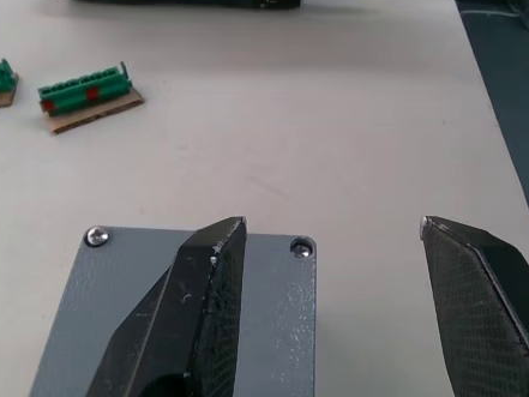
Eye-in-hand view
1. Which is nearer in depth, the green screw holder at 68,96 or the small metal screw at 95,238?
The small metal screw
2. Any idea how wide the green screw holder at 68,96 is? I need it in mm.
16 mm
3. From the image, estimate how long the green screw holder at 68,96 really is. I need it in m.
0.048 m
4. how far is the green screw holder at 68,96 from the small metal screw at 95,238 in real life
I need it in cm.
13.1 cm
